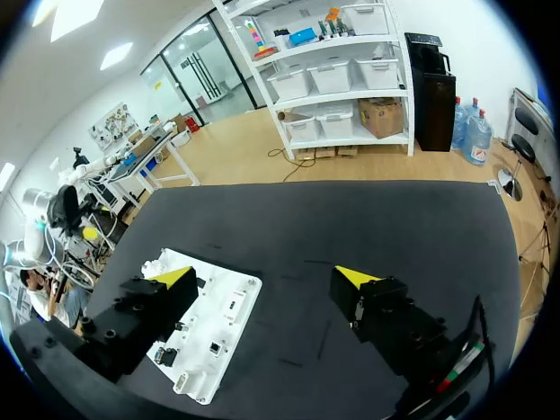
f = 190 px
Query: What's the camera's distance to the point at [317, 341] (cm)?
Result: 20 centimetres.
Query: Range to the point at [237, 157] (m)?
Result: 2.13 metres.
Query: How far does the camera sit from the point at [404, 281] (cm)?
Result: 21 centimetres.
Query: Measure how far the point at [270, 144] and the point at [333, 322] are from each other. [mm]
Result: 2060 millimetres.
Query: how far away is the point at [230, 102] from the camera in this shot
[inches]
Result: 119 inches.
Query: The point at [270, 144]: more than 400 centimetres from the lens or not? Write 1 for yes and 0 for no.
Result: 0
